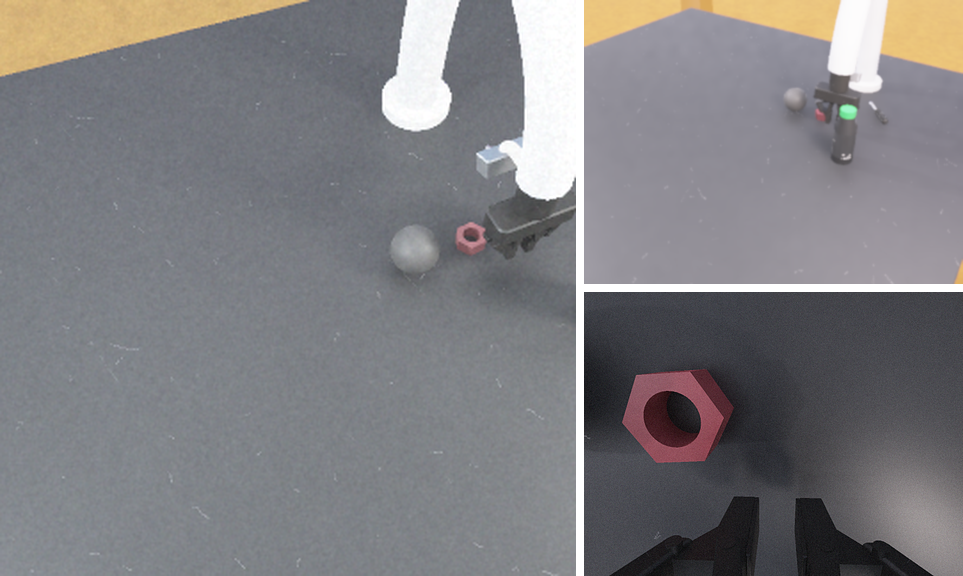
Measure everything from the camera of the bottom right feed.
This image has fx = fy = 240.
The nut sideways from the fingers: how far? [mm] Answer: left 46 mm
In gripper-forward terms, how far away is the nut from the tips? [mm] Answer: 7 mm
